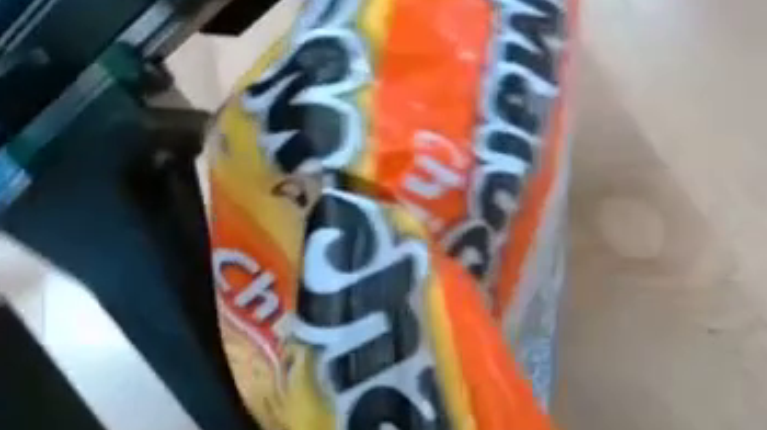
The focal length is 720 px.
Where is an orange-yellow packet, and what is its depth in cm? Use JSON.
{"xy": [406, 97], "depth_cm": 7.9}
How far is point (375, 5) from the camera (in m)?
0.081
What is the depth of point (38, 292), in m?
0.262
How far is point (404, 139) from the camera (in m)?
0.077
